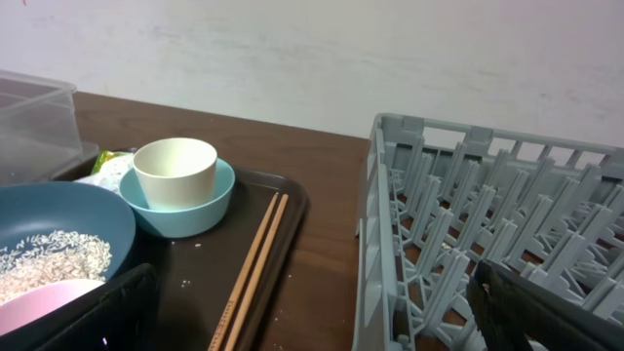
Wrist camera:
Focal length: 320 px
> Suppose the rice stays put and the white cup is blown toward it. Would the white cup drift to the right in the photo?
No.
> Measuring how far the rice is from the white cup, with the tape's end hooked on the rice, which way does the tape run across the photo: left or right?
Right.
